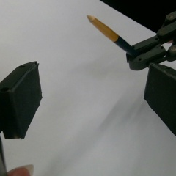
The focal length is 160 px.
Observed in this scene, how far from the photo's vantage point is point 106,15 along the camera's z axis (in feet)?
1.518

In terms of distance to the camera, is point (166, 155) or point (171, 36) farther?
point (166, 155)

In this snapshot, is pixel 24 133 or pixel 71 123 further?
pixel 71 123

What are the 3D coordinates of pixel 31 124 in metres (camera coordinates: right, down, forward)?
(-0.067, 0.043, 0.187)

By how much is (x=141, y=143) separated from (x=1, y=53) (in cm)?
24.9

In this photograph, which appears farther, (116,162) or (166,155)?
(166,155)

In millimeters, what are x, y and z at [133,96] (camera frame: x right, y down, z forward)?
(76, 14, 272)

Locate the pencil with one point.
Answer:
(108, 32)

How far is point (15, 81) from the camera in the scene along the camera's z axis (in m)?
0.082

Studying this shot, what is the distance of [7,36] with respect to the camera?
274 mm

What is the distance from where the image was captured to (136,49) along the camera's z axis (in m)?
0.185

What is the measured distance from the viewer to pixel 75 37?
1.107 feet

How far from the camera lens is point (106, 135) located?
0.208m

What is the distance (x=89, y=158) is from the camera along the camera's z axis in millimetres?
182

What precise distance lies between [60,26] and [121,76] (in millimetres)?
178

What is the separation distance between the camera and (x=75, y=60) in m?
0.287

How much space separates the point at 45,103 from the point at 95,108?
0.233ft

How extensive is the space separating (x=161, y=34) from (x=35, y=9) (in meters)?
0.298
